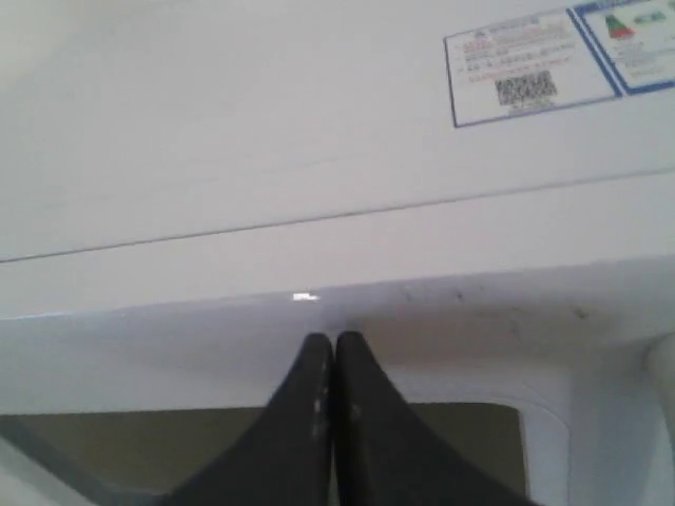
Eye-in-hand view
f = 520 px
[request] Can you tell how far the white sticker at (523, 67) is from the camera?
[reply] 17.2 centimeters
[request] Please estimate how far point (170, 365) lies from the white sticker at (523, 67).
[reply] 14.5 centimeters
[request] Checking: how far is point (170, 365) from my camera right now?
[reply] 15.3 centimeters
